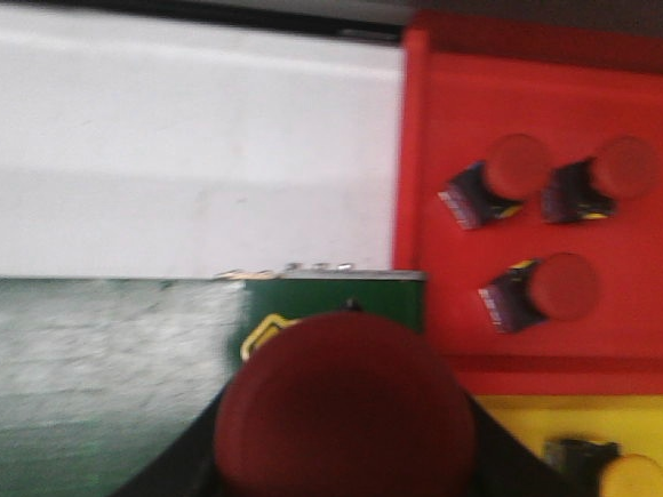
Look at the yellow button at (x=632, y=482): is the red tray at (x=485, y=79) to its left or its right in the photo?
left
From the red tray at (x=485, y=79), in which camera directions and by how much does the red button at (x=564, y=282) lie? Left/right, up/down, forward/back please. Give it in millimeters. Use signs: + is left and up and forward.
-16, -141, -100
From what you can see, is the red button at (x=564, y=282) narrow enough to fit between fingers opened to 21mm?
no
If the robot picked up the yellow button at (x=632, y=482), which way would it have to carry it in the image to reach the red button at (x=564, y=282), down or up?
up
